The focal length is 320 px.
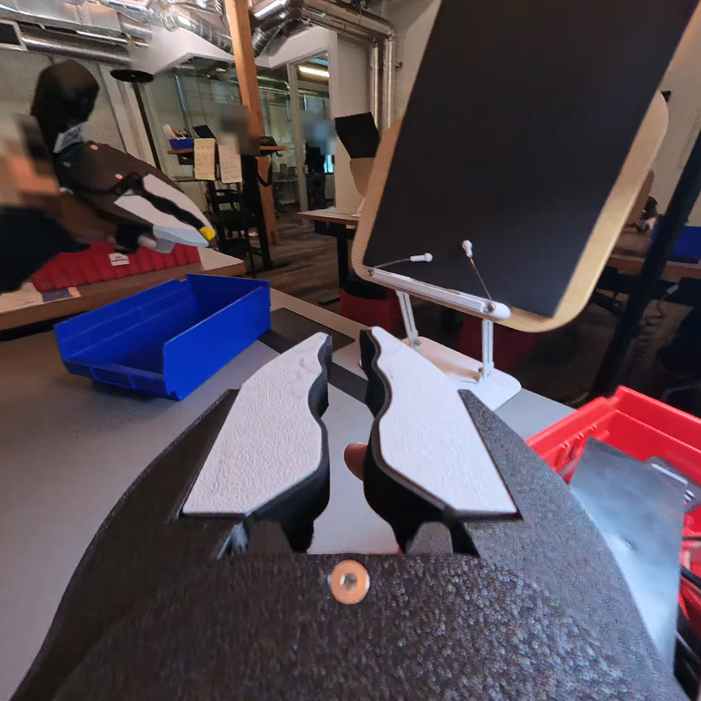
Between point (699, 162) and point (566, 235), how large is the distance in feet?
2.851

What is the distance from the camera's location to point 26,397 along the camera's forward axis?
49.9 cm

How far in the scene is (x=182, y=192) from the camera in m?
0.388

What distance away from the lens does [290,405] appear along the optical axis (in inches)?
3.47

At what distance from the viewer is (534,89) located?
350 millimetres

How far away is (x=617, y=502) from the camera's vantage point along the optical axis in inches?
9.90

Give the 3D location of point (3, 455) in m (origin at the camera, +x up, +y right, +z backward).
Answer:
(-0.132, -0.431, -0.394)

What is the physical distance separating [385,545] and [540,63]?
514mm

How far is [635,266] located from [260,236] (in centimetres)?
326.9

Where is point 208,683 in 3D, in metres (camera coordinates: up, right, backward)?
(-0.042, -0.018, -0.039)

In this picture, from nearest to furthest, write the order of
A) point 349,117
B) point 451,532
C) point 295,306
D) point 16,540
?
point 451,532 → point 16,540 → point 295,306 → point 349,117

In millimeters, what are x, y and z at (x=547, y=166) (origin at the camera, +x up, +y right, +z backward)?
(190, 204, -338)

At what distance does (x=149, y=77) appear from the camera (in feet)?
11.631

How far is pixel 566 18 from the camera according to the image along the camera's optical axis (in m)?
0.333

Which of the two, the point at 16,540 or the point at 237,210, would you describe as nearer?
the point at 16,540

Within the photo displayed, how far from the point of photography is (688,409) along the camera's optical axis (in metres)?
1.474

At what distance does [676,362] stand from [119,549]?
2.276 metres

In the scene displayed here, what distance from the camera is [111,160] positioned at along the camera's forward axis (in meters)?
0.356

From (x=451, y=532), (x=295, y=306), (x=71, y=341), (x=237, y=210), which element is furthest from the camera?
(x=237, y=210)

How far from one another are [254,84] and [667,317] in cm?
483.2

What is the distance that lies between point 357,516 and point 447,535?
0.958ft

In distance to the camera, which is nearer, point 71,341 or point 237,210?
point 71,341

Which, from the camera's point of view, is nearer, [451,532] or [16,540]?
[451,532]
